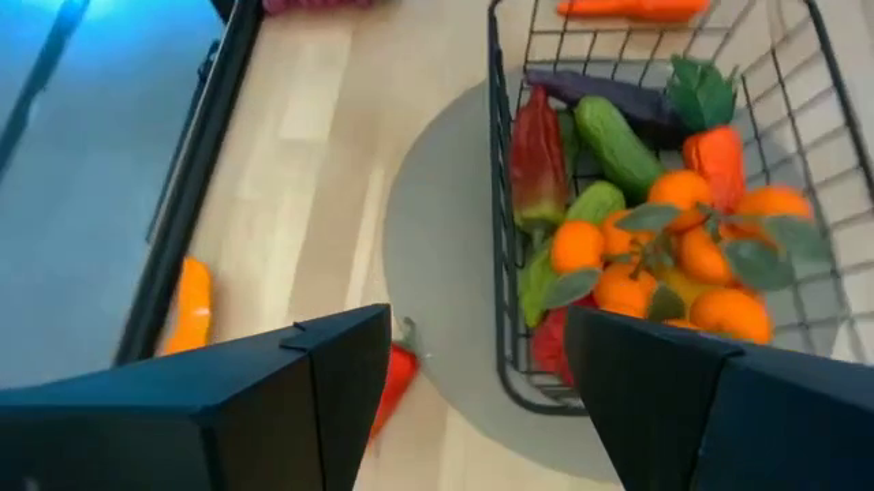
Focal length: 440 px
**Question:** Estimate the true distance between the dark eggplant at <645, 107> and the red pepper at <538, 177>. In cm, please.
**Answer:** About 13.1 cm

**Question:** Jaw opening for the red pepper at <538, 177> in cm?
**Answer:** About 4.2 cm

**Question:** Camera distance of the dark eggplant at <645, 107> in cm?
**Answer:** About 36.8 cm

